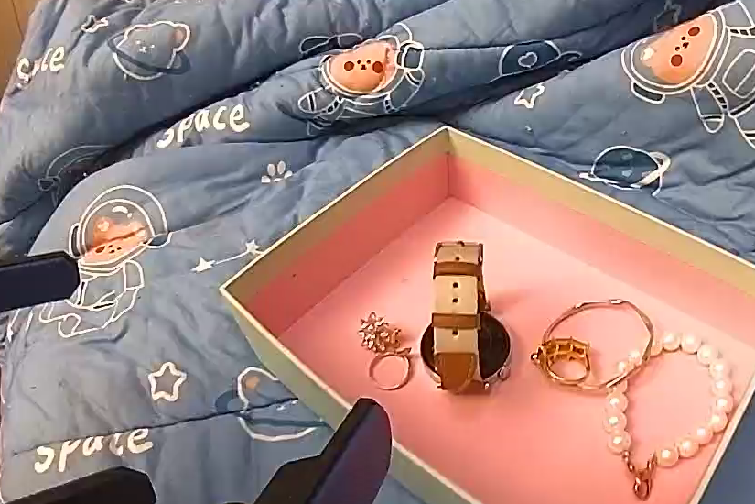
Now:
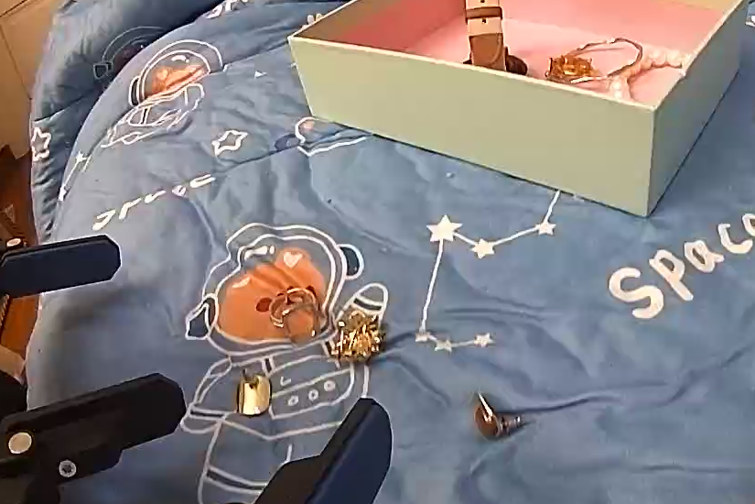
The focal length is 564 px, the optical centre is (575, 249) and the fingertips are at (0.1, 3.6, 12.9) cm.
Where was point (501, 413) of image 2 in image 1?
out of view
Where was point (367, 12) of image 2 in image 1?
[315, 236]
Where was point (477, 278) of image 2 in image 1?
out of view
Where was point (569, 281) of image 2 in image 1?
out of view
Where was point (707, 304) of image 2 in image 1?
out of view
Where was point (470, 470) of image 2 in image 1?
out of view
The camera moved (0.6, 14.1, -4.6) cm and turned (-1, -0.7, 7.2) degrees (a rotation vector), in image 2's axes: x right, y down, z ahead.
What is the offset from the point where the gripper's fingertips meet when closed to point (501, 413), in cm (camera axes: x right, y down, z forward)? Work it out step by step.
In image 1: out of view, so can't triangulate
Depth by eye ≈ 15.7 cm
Right of the camera = (x − centre x) × depth ÷ focal length = (501 − 575) × 15.7 ÷ 564 = -2.1 cm
Down from the camera = (y − centre y) × depth ÷ focal length = (413 − 249) × 15.7 ÷ 564 = 4.6 cm
From the fingertips = (right, down, depth) − fingertips = (-2.1, 4.6, 15.7) − (0.1, 3.6, 12.9) = (-2.2, 1.0, 2.8) cm
Would closing now pinch that exact spot? no
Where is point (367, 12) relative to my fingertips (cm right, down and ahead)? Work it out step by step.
In image 1: (315, 236)
Lens distortion: too large to triangulate
Depth by eye ≈ 29.2 cm
Right of the camera ≈ -12.1 cm
Down from the camera ≈ -13.8 cm
From the fingertips = (right, down, depth) − fingertips = (-12.1, -13.8, 29.2) − (0.1, 3.6, 12.9) = (-12.2, -17.4, 16.3) cm
Would closing now pinch that exact spot? no
